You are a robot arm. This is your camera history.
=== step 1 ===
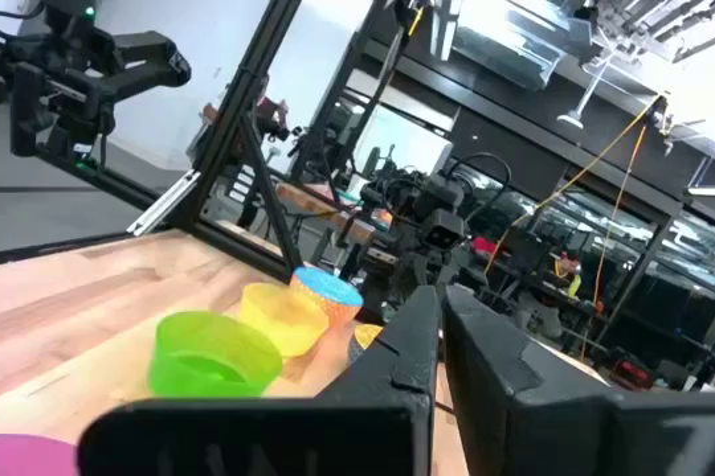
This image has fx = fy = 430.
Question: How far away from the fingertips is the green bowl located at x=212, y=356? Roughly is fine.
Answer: About 41 cm.

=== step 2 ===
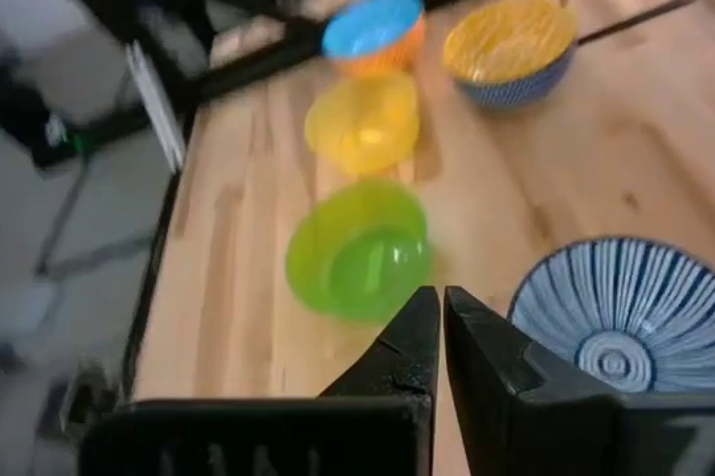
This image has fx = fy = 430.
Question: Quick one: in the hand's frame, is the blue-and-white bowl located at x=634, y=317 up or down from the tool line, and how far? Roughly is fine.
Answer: Down 8 cm.

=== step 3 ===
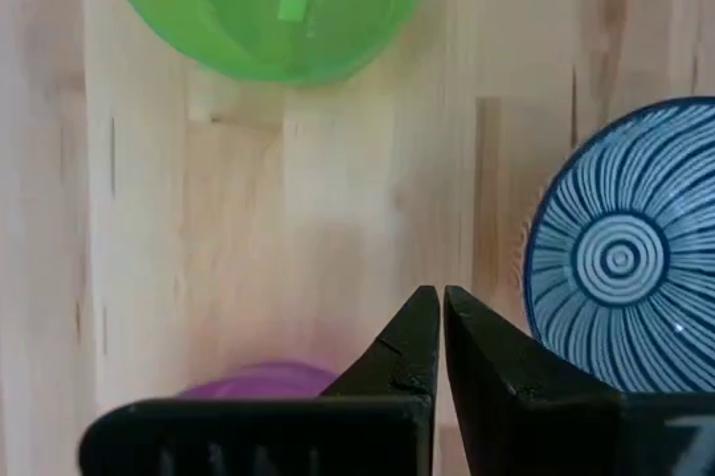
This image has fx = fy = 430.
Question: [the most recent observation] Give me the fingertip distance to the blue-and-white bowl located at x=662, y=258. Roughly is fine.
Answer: About 14 cm.

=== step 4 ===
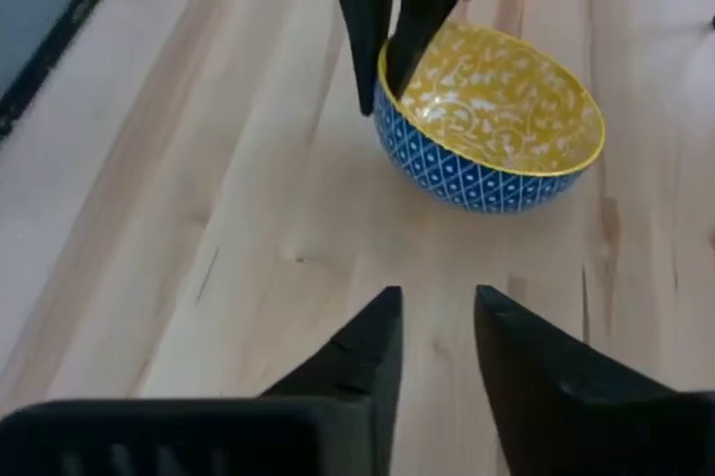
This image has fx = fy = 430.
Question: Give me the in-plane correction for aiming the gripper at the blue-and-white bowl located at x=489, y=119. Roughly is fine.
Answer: Right 4 cm; up 3 cm.

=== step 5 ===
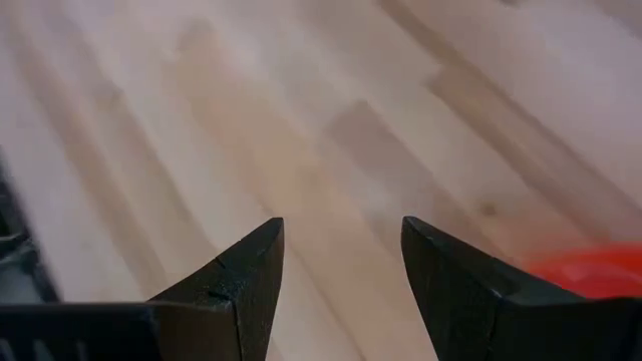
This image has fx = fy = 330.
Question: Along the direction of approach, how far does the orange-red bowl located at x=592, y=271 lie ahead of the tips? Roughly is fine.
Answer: About 3 cm.

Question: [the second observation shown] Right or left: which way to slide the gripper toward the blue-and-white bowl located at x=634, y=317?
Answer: Right.

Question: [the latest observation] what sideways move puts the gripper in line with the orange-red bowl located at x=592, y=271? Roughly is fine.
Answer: Right 12 cm.

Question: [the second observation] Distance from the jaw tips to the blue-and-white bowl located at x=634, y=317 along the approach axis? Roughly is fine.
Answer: About 13 cm.

